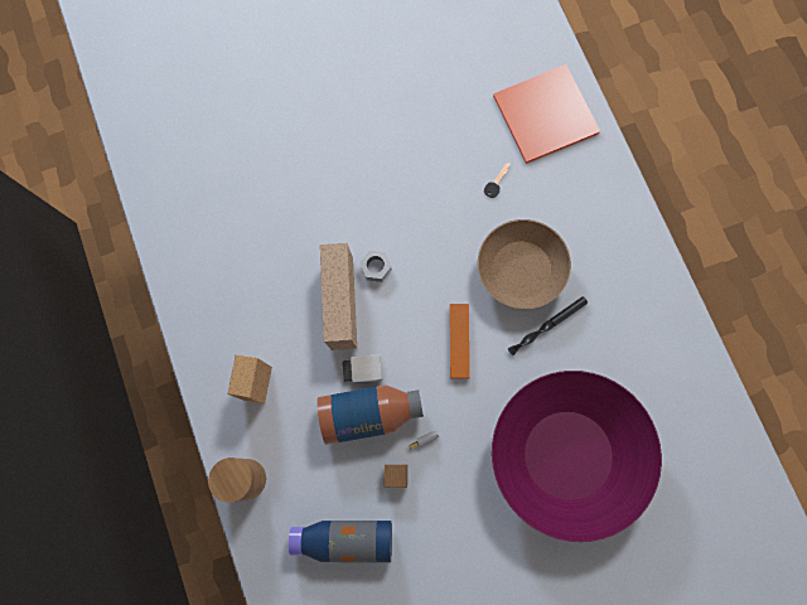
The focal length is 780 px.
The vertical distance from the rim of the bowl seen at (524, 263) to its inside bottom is 27 millimetres.
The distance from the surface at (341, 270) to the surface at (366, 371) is 119 millimetres.
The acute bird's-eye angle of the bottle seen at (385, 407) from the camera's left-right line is 10 degrees.
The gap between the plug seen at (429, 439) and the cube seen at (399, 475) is 17 millimetres.
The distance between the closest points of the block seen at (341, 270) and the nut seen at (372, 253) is 9 millimetres.
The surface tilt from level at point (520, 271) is 0 degrees.
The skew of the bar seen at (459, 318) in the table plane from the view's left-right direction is 90 degrees.
